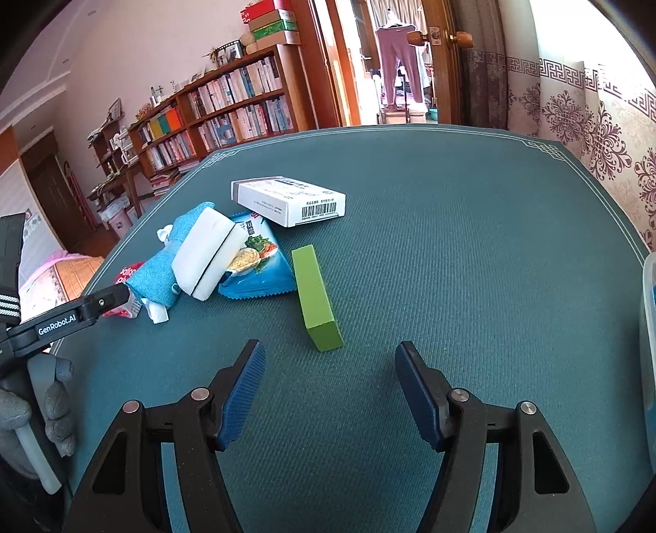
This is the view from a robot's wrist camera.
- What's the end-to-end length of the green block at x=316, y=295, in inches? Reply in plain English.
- From one end to the other, the green block at x=316, y=295 is roughly 2.5 inches.
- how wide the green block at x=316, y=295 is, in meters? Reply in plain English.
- The green block at x=316, y=295 measures 0.014 meters across.
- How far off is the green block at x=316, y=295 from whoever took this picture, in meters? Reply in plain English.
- From the viewpoint of this photo, the green block at x=316, y=295 is 0.129 meters away.
